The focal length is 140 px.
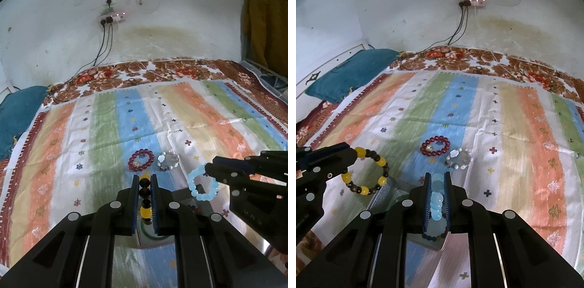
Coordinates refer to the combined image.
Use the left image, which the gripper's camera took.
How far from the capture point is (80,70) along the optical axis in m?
0.81

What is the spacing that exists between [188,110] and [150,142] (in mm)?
235

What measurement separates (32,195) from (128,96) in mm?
576

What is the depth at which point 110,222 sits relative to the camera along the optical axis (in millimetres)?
62

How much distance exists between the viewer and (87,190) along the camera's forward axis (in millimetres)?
308

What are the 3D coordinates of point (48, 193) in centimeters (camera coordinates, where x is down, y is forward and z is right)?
(13.8, 29.7, -26.9)

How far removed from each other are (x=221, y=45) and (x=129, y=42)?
0.79m

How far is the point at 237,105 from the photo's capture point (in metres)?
0.56

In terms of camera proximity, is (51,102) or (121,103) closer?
(121,103)

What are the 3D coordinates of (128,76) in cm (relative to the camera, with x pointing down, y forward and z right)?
(-42.1, 78.1, -9.7)

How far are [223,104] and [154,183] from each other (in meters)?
0.63

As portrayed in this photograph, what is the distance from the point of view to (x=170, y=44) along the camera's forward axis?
31.40 inches

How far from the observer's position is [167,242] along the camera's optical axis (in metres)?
0.21

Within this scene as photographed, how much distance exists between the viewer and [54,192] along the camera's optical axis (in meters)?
0.30

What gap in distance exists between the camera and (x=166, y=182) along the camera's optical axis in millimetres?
318

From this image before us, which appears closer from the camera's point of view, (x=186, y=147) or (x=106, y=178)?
(x=106, y=178)
